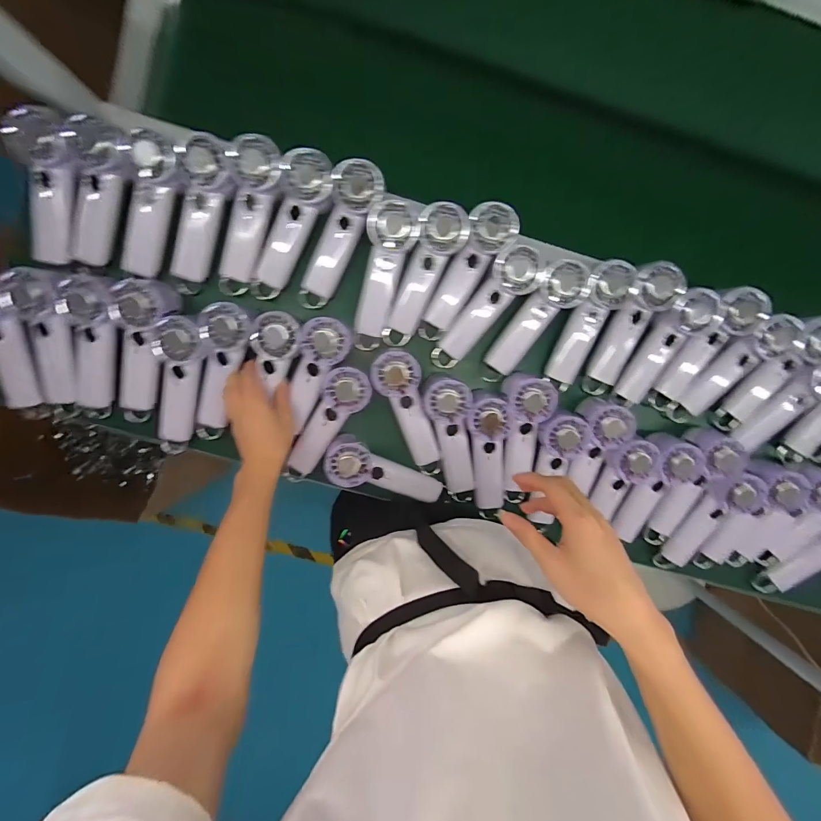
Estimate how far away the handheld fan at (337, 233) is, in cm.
53.5
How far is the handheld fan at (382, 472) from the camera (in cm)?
58.0
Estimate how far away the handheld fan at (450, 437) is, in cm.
58.1
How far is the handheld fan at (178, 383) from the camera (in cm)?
54.8
